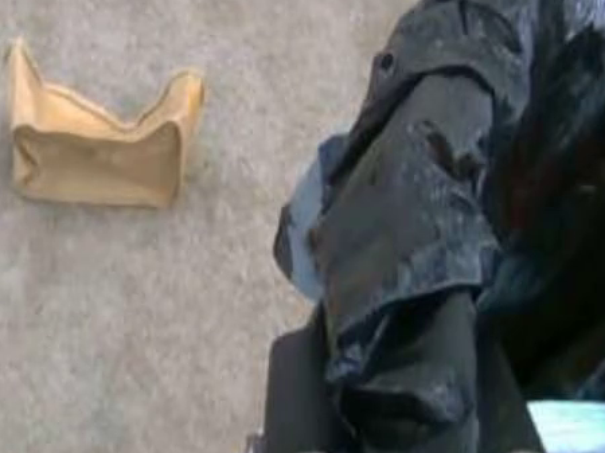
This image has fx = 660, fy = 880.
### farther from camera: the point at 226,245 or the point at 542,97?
The point at 226,245.

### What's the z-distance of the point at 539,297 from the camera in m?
0.180m.

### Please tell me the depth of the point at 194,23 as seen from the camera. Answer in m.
0.745m.

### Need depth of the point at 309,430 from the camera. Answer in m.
0.104m.

